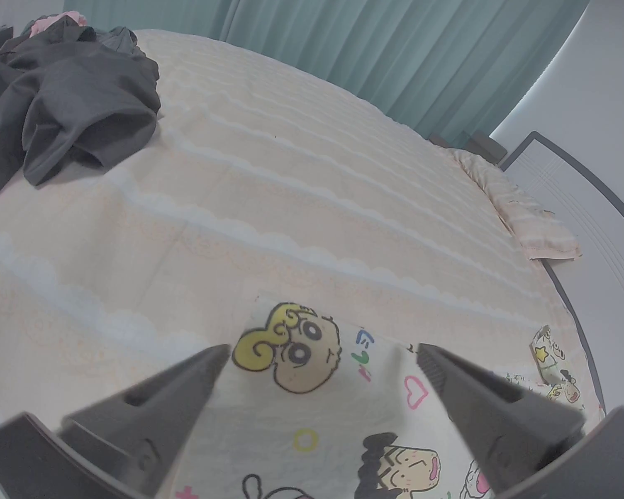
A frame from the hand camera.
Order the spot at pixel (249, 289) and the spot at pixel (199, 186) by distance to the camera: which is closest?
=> the spot at pixel (249, 289)
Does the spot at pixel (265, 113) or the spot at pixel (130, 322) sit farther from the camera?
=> the spot at pixel (265, 113)
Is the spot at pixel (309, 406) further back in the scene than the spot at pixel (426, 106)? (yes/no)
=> no
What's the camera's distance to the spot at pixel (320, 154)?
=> 0.255 m
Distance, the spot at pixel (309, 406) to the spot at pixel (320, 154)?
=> 0.256 m
